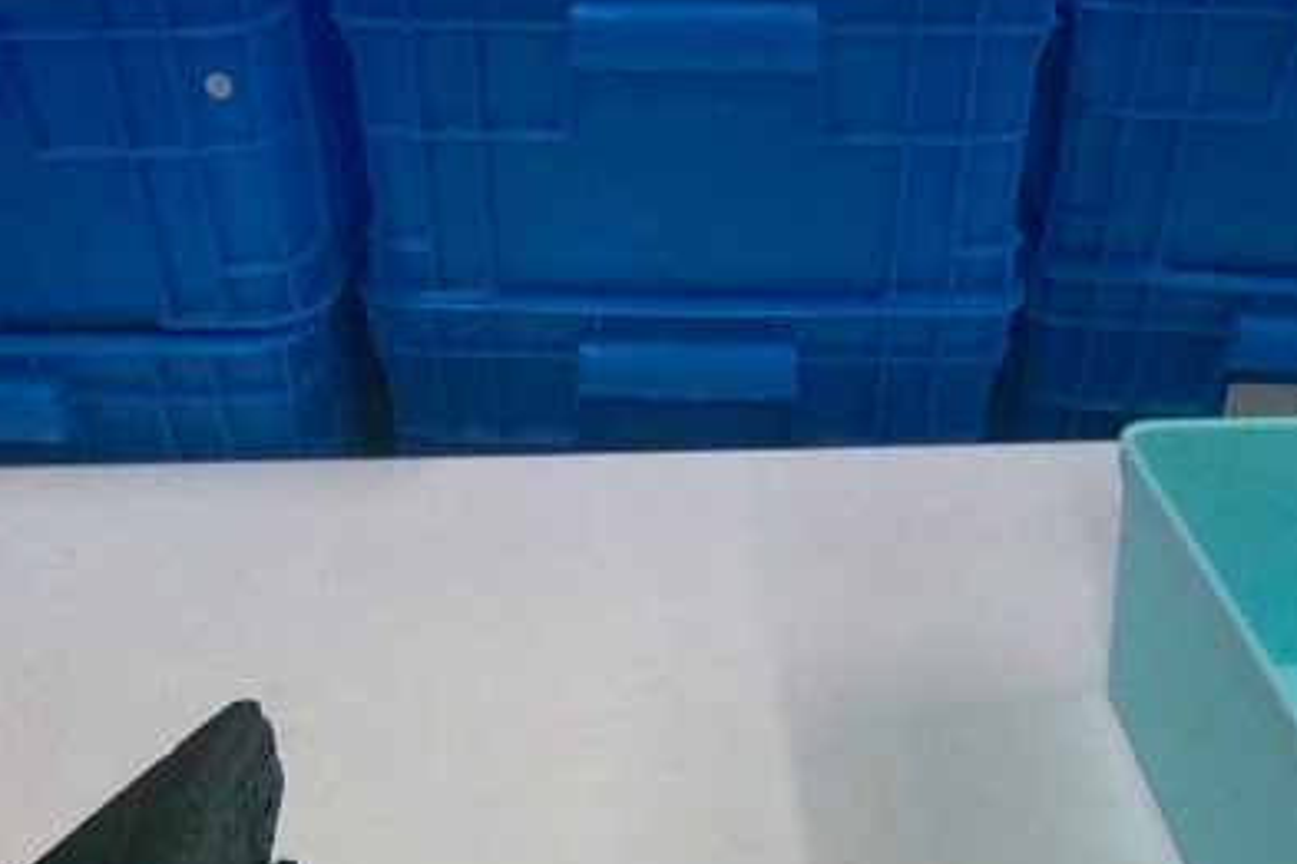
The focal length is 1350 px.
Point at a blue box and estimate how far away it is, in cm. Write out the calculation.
Position in the image: (739, 117)
Opposite edges: (355, 59), (1033, 59)
Size in pixels = 1033 - 355 = 678 px
True size ≈ 28.9 cm
Distance from the camera = focal length · true size / size in pixels = 1350 · 28.9 / 678 = 57.5 cm
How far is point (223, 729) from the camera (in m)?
0.093
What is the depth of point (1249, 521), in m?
0.447
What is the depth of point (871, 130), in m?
0.585
